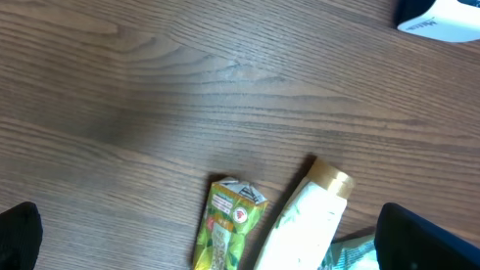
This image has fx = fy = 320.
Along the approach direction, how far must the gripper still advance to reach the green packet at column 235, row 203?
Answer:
16.8 centimetres
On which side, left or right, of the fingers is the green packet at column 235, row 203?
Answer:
right
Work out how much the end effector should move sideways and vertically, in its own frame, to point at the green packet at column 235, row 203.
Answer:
right: 3.2 centimetres and down: 14.8 centimetres
